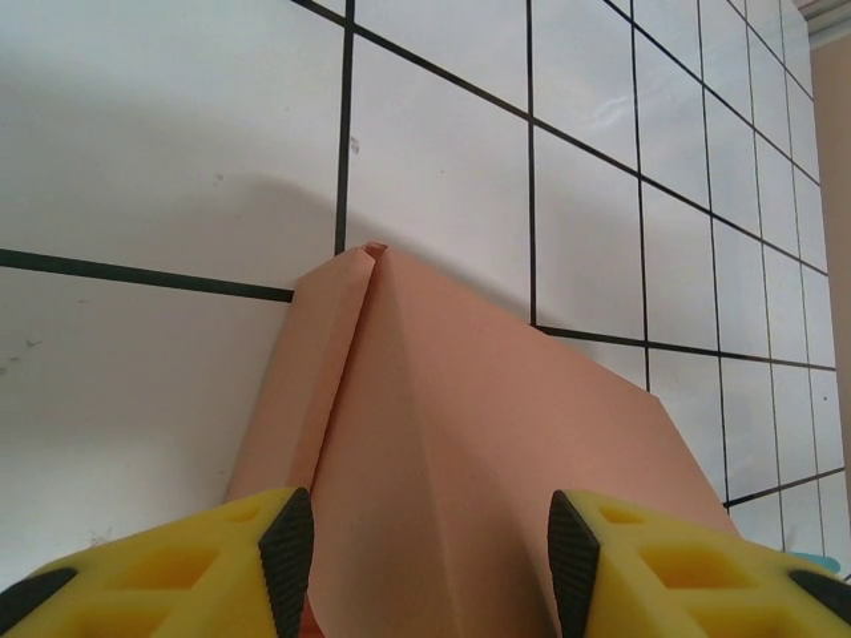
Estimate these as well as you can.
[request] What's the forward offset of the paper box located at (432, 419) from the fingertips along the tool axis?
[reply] 18 mm
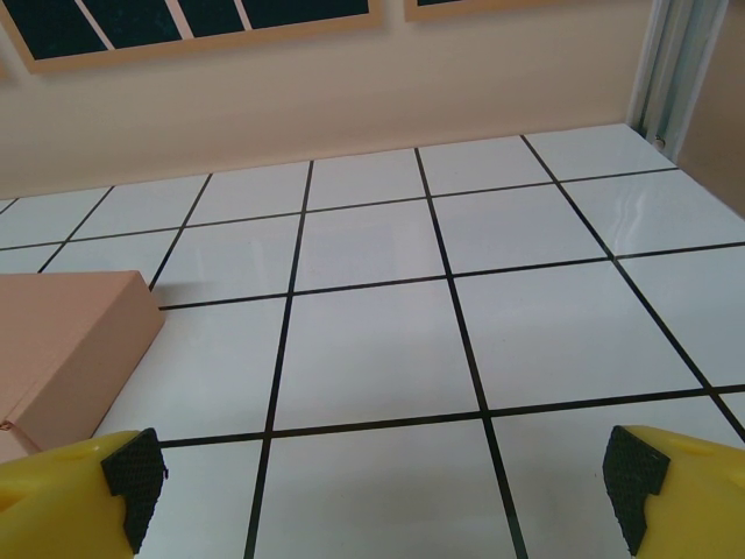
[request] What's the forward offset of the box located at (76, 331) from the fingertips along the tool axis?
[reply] 121 mm
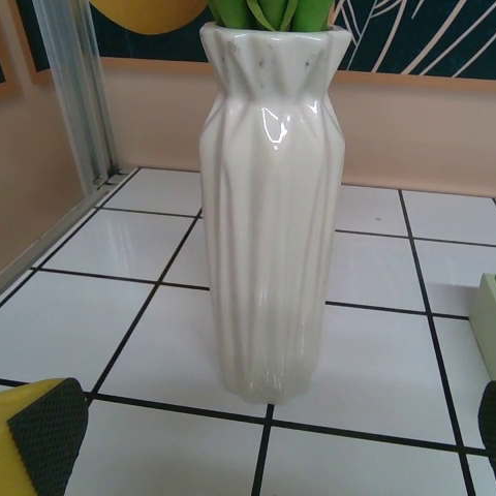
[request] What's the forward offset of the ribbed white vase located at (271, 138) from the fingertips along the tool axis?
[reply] 75 mm
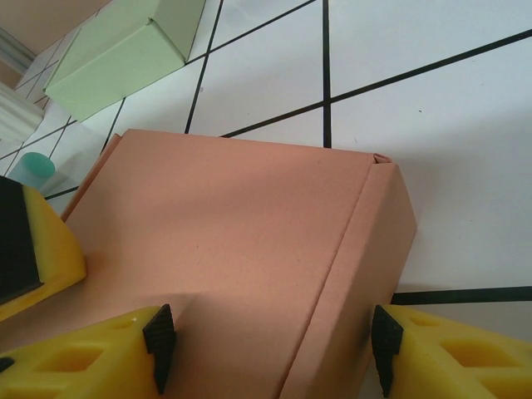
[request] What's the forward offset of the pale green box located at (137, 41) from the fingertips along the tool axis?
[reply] 218 mm
